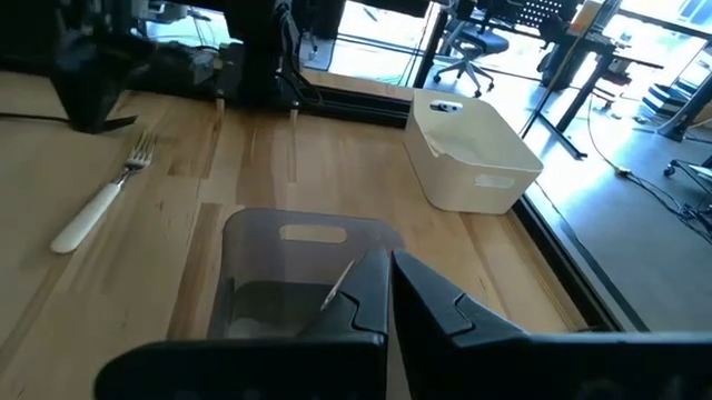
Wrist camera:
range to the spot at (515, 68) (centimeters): 358
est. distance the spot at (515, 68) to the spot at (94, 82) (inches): 154
